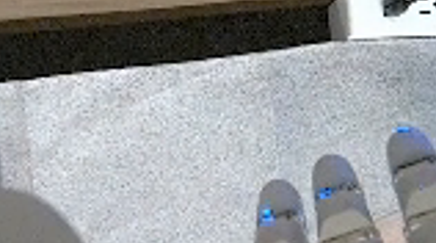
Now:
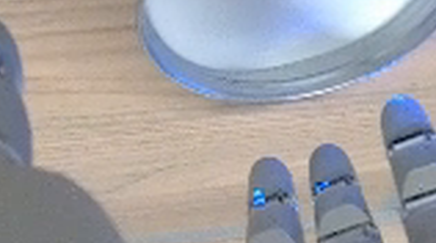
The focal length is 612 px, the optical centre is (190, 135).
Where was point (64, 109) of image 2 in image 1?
out of view
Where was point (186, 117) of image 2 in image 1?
out of view
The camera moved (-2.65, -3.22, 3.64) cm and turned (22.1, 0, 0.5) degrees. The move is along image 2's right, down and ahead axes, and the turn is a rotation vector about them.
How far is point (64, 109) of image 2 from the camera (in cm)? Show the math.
Match in image 1: out of view, so can't triangulate
Depth ≈ 21.8 cm
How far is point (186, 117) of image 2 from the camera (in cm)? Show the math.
Match in image 1: out of view, so can't triangulate
Depth ≈ 23.4 cm
